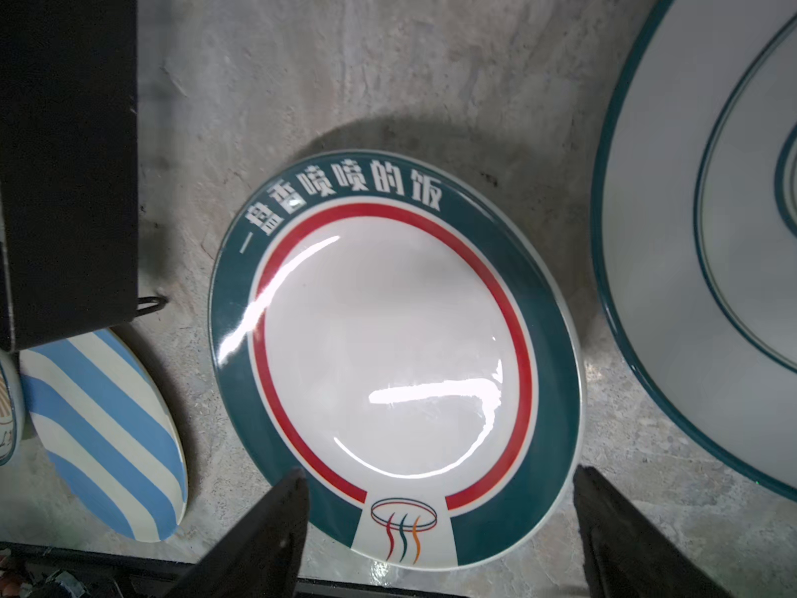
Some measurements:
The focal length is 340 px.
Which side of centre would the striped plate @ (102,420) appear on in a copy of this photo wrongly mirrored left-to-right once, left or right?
right

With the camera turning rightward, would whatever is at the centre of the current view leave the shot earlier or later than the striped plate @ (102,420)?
later

